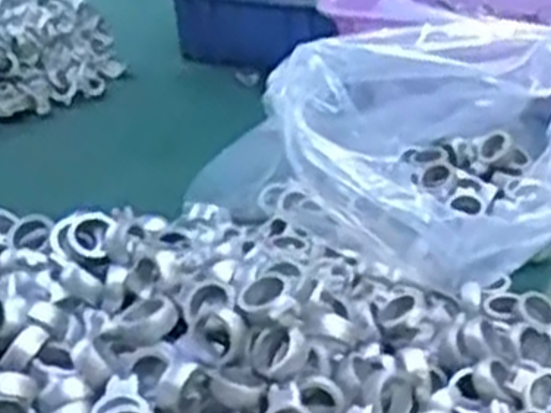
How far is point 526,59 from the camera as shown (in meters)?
0.66

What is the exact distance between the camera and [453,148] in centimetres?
72.8

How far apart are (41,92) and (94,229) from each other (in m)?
0.39

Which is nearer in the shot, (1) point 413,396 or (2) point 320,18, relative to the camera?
(1) point 413,396

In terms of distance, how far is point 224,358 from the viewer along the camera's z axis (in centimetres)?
48.7

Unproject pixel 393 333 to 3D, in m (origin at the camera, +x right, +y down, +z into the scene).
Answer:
(0.060, 0.065, 0.544)

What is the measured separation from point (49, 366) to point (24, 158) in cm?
42.4

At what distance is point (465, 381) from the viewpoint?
0.52 metres

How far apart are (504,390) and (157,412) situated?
0.17m

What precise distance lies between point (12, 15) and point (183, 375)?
0.60 metres

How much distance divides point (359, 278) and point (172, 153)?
372 millimetres

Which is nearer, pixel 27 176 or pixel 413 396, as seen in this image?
pixel 413 396

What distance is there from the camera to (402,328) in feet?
1.78

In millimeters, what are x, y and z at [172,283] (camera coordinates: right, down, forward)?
(-48, 37, 516)

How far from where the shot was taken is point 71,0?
109.0cm

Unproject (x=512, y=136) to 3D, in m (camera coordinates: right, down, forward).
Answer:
(0.157, -0.047, 0.703)

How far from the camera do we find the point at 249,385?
1.569 ft

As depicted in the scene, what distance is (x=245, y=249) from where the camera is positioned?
1.837 ft

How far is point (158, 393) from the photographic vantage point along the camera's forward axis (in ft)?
1.54

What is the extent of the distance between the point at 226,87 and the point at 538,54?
379 millimetres
